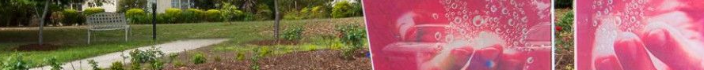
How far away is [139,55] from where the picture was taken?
7.83 meters

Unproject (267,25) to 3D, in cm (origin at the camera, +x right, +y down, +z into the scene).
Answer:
(-103, -12, 1448)

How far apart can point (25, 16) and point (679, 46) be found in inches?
751

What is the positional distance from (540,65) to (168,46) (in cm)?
987

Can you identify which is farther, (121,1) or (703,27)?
(121,1)

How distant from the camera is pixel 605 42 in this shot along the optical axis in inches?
107

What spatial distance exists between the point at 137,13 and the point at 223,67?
11797 millimetres

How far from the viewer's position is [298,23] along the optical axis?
11.9 meters

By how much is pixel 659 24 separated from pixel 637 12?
53 millimetres

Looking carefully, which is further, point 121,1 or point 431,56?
point 121,1

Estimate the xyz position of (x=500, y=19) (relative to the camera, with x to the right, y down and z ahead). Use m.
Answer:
(0.33, -0.04, 2.70)

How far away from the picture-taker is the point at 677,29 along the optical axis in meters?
2.67

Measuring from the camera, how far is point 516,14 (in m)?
2.69

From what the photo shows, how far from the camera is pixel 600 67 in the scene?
2.75 m

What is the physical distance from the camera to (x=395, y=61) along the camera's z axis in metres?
2.79

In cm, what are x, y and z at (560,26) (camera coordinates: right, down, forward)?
(136, -6, 806)

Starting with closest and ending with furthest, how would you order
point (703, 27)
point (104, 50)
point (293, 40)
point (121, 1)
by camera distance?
point (703, 27) → point (293, 40) → point (104, 50) → point (121, 1)

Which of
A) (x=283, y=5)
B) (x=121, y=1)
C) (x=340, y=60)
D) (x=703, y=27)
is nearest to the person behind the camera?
(x=703, y=27)

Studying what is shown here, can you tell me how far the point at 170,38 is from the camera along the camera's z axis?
1412 centimetres

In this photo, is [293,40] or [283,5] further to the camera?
[283,5]

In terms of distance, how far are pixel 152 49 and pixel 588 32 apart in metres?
5.58

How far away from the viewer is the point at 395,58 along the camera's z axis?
9.11ft

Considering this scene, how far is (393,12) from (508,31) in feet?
0.84
